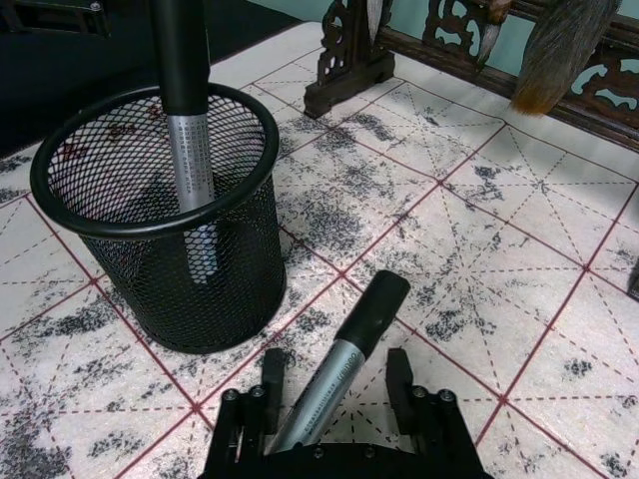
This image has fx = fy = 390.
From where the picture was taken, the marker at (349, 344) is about 183mm away.
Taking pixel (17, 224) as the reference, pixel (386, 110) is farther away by 86mm.
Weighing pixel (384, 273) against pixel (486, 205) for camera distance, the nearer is pixel (384, 273).
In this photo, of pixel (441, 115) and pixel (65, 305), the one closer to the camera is pixel (65, 305).
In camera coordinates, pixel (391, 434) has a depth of 173mm.
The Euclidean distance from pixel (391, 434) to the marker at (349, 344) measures 43mm.
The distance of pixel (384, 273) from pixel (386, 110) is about 179mm.
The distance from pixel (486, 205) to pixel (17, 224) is 300mm.
